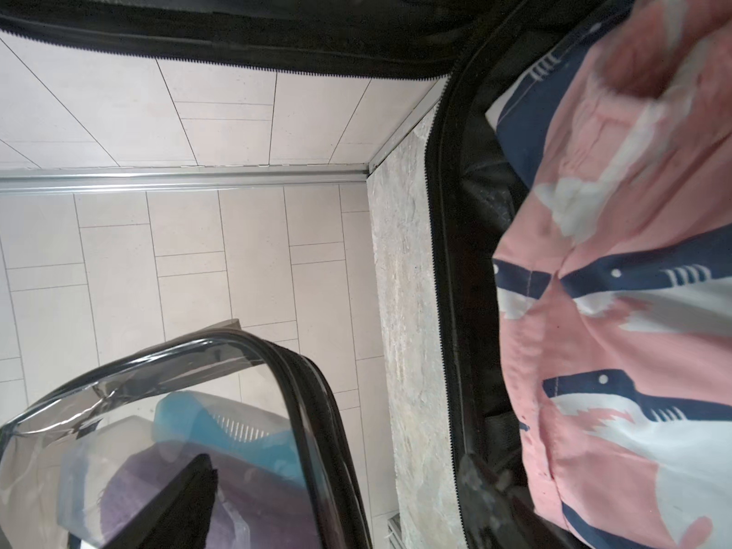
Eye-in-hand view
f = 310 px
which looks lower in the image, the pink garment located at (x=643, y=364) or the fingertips the fingertips
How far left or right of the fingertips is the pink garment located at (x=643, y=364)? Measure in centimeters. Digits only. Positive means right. +13.3
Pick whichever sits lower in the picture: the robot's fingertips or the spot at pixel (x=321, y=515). the spot at pixel (x=321, y=515)
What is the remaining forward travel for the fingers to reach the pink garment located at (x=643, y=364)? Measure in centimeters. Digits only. 4.0
